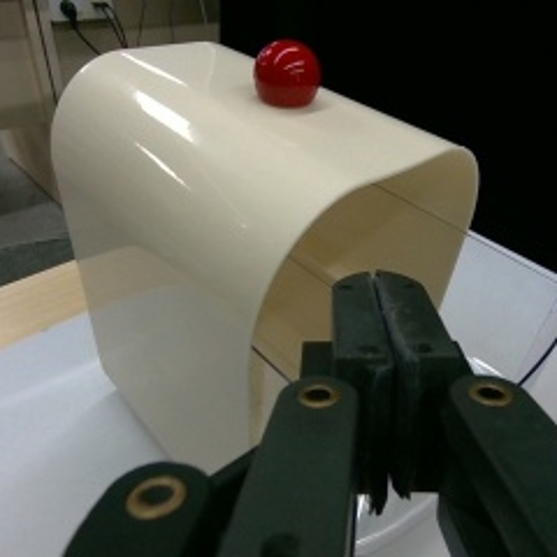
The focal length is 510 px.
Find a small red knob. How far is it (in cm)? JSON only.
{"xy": [286, 66], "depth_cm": 18.5}
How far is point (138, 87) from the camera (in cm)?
20.5
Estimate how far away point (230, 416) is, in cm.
18.9
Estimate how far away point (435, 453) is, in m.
0.081
